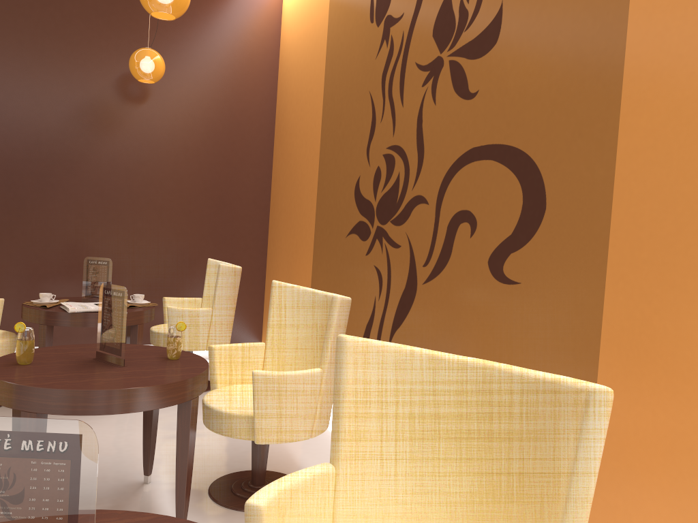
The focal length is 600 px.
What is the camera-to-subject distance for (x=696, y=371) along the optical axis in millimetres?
1680

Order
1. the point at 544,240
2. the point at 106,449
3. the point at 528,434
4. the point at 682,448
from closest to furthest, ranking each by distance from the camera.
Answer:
the point at 528,434
the point at 682,448
the point at 544,240
the point at 106,449

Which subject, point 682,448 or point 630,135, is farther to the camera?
point 630,135

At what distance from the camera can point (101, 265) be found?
435 centimetres

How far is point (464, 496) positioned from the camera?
1574mm

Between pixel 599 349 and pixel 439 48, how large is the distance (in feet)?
5.93

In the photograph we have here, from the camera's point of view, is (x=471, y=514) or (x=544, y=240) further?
(x=544, y=240)

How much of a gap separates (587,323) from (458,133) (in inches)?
47.7

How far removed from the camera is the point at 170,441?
11.8ft

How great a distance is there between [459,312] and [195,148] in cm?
397

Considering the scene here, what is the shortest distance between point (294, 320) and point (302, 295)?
0.47 feet

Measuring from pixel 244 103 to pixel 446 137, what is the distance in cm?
360

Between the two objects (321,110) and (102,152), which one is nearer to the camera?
(321,110)

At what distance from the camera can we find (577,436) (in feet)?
4.13

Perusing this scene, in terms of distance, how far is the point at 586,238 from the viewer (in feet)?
6.86

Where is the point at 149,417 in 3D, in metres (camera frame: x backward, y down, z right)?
(-2.96, 0.76, -0.98)

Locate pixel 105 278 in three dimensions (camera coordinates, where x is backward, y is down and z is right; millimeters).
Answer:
(-4351, 120, -1749)

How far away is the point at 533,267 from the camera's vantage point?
2344mm

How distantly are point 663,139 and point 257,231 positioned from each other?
4.81m

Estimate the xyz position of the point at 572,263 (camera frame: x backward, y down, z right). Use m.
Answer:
(-2.15, 0.01, 0.79)

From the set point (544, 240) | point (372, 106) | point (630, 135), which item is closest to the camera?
point (630, 135)

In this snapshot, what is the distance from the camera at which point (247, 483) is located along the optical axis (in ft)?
9.82

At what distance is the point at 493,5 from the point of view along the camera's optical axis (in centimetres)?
268
